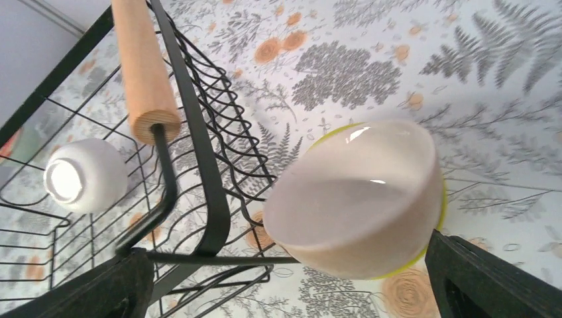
In image terms, to be aligned with the gripper, the wooden handle must travel to the right.
toward the white bowl near (352, 209), the camera-relative depth direction for the wooden handle: farther
If the robot picked up the wooden handle, it would carry it to the white bowl near (352, 209) by moving it to the right in the frame.
Considering only the image's vertical axis, the way the white bowl near (352, 209) lies from the wooden handle is down.
